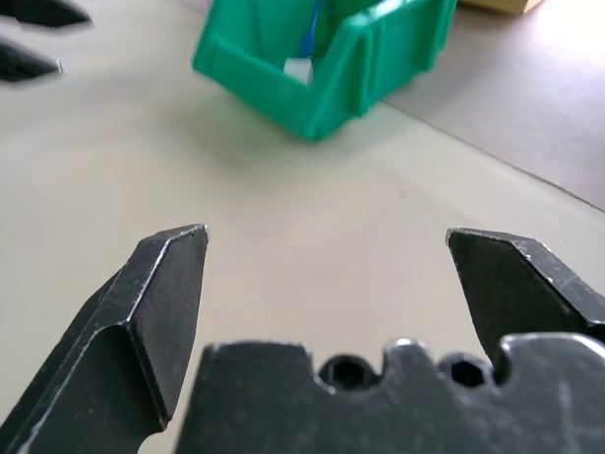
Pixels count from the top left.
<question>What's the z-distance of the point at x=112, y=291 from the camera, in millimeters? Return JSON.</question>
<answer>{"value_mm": 65}</answer>
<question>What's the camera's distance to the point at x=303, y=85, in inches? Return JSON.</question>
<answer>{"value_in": 9.7}</answer>
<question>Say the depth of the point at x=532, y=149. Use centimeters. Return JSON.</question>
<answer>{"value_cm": 25.4}</answer>
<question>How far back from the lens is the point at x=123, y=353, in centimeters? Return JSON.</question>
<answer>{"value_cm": 6.0}</answer>
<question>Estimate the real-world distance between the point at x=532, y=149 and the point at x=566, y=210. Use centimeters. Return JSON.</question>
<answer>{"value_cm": 4.9}</answer>
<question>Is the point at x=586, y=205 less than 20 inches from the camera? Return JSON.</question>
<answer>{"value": true}</answer>
